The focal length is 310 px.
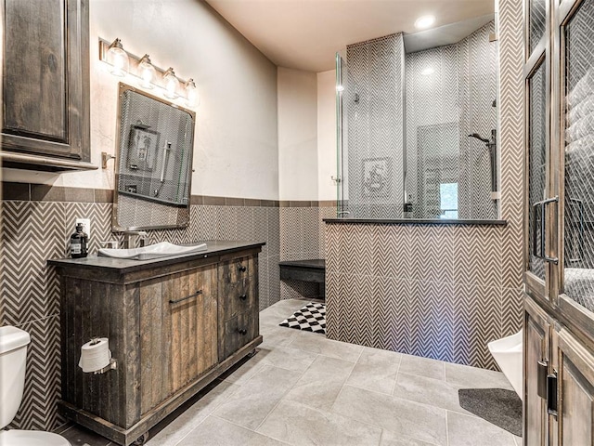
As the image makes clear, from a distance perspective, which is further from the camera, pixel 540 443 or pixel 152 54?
pixel 152 54

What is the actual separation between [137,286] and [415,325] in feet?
6.53

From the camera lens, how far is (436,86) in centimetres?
349

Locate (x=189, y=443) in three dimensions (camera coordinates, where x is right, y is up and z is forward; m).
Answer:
(-0.52, -1.07, 1.49)

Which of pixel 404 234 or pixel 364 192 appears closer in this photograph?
pixel 404 234

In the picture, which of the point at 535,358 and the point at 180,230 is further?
the point at 180,230

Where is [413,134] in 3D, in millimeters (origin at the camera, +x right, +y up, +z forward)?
(1342, 1021, 3523)

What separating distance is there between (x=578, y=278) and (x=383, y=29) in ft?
10.8

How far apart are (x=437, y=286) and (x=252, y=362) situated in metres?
1.51

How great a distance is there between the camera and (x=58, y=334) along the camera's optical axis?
164 centimetres

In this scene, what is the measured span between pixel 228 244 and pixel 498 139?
2.15m

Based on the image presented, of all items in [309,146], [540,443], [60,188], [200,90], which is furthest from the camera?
[309,146]

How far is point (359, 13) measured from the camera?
296 cm

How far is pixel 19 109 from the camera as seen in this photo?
1.16 meters

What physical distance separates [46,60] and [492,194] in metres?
2.92

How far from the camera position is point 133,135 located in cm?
206

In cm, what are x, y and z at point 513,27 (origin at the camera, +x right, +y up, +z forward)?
(153, 138, 216)

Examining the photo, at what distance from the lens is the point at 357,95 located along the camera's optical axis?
358 centimetres

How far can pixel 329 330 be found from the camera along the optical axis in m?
2.73

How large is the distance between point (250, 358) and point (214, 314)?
64cm

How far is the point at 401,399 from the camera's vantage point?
1835 mm

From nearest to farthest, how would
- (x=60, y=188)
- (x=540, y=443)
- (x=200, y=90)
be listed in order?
1. (x=540, y=443)
2. (x=60, y=188)
3. (x=200, y=90)

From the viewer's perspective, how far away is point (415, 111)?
3508mm
